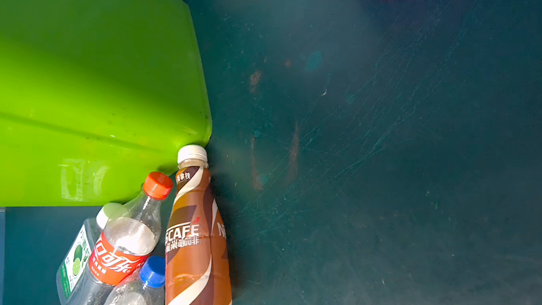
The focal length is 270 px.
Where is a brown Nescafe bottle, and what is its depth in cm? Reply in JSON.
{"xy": [197, 284], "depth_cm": 22.4}
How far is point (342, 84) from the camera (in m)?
0.232
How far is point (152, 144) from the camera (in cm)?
27.5
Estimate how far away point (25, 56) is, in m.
0.171
